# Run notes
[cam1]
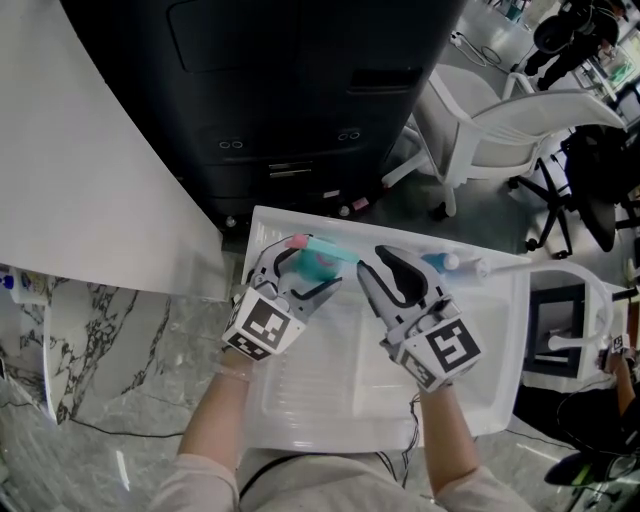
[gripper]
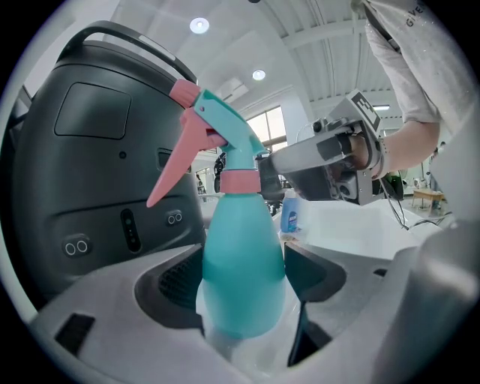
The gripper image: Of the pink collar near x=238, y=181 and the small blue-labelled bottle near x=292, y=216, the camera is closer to the pink collar.
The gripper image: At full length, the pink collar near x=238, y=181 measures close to 3.0 centimeters.
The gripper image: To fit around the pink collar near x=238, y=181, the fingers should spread 1.7 centimeters.
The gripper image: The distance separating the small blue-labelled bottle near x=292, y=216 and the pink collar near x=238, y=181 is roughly 24.6 centimeters.
